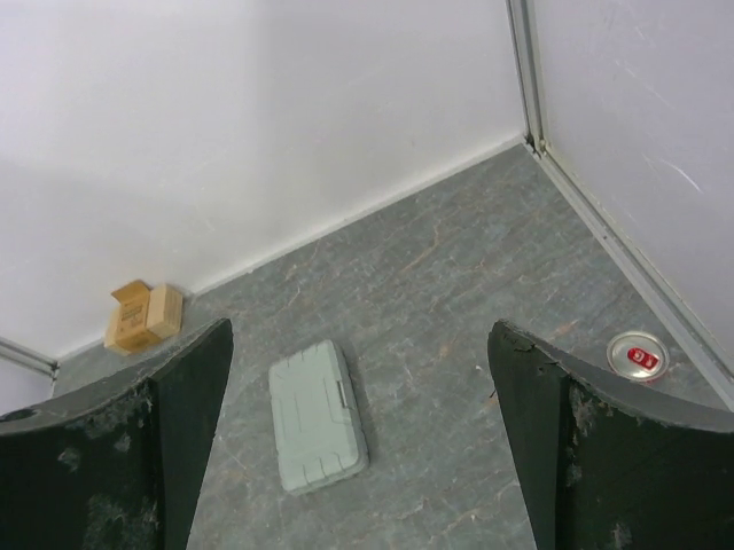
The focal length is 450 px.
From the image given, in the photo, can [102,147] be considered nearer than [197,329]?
Yes

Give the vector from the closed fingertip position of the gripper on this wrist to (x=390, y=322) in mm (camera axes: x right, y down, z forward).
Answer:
(43, 56, 571)

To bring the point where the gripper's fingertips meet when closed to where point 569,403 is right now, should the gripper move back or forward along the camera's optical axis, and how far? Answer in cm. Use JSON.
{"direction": "back", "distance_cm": 5.7}

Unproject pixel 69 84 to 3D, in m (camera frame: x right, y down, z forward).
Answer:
(-0.423, -0.275, 0.636)

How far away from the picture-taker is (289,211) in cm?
87.3

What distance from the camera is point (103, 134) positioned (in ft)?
2.289

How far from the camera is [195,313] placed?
3.031 feet

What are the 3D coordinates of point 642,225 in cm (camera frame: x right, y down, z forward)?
(36.7, -6.8, 58.9)

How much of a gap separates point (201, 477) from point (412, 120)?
2.457ft

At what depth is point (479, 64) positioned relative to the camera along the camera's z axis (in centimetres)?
73.2

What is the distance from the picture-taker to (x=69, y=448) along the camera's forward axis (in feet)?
0.220

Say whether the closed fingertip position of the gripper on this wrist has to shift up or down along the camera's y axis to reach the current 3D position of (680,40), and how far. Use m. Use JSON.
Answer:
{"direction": "up", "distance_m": 0.225}

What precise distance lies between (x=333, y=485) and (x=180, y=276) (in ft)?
1.830

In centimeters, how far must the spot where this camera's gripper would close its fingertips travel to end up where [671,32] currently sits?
43.9

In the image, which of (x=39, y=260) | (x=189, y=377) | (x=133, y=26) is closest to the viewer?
(x=189, y=377)

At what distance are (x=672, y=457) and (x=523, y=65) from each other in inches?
31.12

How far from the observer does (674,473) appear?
0.203ft

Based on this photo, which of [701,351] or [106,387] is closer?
[106,387]

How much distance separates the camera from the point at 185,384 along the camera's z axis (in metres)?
0.110

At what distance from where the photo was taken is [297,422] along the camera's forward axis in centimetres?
63.3

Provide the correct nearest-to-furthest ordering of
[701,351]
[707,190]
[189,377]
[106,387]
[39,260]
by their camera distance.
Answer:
[106,387] → [189,377] → [707,190] → [701,351] → [39,260]

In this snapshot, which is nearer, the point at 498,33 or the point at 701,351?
the point at 701,351

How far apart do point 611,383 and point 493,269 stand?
625 mm

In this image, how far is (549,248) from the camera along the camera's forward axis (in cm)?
67.9

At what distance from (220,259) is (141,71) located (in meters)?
0.389

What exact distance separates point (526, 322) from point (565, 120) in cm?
32.9

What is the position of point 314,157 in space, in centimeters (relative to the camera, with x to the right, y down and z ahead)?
(-8.9, -21.2, 80.0)
